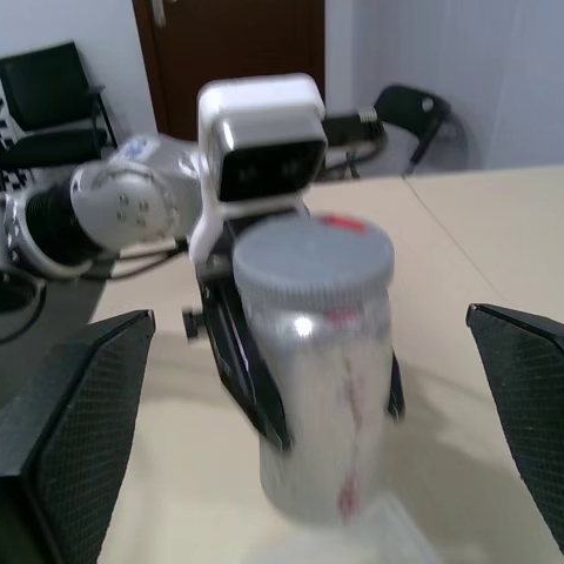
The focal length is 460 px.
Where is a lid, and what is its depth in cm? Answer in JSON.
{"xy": [294, 261], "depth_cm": 14.1}
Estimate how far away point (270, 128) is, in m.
0.167
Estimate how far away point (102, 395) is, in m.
0.074
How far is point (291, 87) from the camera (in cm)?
17.5
